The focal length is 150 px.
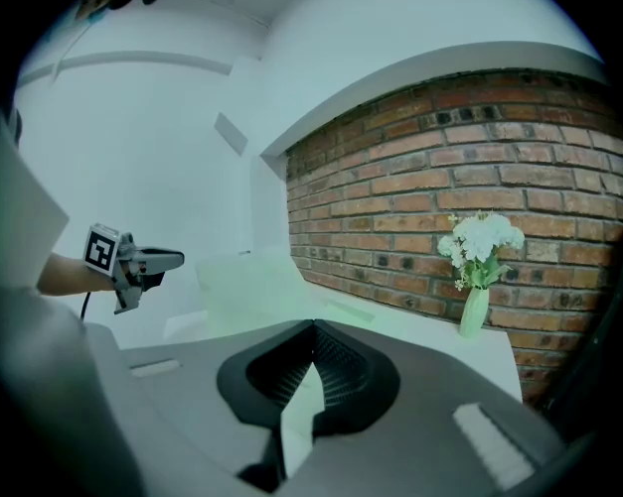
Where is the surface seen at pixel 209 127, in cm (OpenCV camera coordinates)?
(-55.4, -65.3, 57.8)

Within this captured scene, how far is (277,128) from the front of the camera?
52.3 cm

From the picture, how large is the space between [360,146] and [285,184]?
0.463m

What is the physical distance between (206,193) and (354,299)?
82.4 centimetres

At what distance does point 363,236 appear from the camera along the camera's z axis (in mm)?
490

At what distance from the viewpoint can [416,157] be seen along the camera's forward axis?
324 mm

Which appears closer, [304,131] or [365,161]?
[365,161]

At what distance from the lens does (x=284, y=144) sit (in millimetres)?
603

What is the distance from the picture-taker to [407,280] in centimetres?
39.2

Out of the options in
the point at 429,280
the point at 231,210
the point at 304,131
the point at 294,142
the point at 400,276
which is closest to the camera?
the point at 429,280

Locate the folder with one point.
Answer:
(252, 282)

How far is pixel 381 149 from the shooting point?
15.53 inches

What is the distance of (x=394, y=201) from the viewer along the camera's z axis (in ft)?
1.299

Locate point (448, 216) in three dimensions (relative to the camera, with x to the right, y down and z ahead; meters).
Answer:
(0.348, -0.081, 0.294)

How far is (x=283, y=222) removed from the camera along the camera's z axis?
31.38 inches

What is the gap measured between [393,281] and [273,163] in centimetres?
79.2

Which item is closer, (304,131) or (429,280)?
(429,280)

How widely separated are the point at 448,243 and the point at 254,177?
79.9 centimetres
